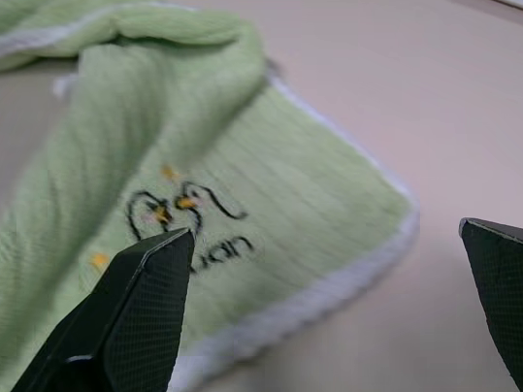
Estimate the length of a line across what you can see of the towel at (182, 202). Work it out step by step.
Physical size ≈ 15.9 cm
Edge pixels: (12, 202), (415, 202)
Size in pixels = 415 - 12 = 403 px
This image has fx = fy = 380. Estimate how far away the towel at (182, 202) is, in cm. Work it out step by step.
Distance from the camera = focal length * physical size / size in pixels = 380 * 15.9 / 403 = 15.0 cm
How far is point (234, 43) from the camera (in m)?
0.221
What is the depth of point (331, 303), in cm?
13.5
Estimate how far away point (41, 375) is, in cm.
5.4
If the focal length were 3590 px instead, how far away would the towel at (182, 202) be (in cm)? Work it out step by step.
Distance from the camera = focal length * physical size / size in pixels = 3590 * 15.9 / 403 = 141.6 cm
